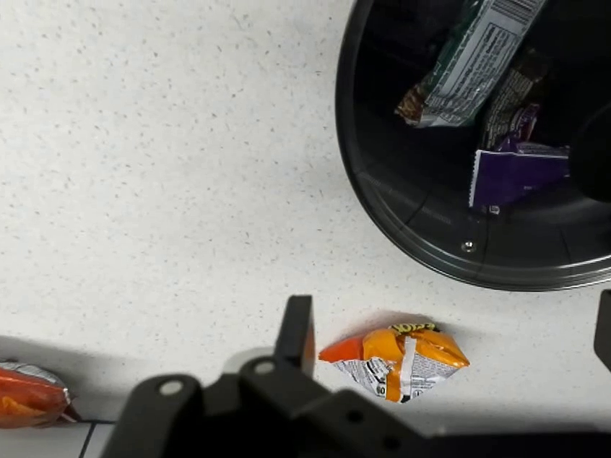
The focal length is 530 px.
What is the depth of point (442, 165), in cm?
37.2
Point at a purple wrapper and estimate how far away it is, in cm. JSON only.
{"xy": [516, 170], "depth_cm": 33.6}
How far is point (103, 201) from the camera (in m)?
0.392
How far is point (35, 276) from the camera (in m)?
0.436
